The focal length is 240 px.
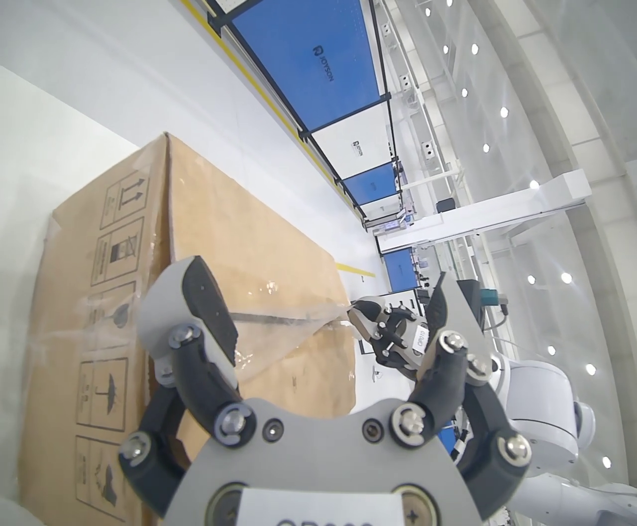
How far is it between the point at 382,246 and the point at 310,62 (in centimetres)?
440.3

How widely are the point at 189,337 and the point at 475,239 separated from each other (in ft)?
23.825

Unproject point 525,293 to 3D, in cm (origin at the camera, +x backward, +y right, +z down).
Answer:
(-538.5, 475.5, 71.9)

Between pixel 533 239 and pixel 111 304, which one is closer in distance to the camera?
pixel 111 304

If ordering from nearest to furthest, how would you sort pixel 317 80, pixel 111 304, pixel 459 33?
pixel 111 304 < pixel 317 80 < pixel 459 33

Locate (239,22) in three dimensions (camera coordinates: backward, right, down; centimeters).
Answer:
(-165.0, -62.9, -179.2)

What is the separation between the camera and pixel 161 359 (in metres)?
0.079

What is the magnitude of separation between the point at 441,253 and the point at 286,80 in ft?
19.095

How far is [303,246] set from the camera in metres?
0.305

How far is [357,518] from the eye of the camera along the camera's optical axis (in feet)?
0.143

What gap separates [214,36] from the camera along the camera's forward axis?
5.234 feet

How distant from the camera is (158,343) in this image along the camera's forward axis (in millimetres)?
78

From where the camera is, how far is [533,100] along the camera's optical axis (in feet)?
13.641

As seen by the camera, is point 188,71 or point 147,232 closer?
point 147,232

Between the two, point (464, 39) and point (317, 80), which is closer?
point (317, 80)

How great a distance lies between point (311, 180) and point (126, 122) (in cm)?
215.0

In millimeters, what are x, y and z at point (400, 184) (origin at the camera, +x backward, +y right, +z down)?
(-4311, 1404, -1443)

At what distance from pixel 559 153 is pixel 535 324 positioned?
3.646m

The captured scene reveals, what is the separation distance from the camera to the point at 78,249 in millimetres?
156

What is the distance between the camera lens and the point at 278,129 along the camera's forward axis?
90.88 inches

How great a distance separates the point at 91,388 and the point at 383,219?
573.0 cm

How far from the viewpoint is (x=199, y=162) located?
16.6 centimetres

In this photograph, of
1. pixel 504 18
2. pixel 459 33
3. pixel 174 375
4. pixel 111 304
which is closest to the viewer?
pixel 174 375
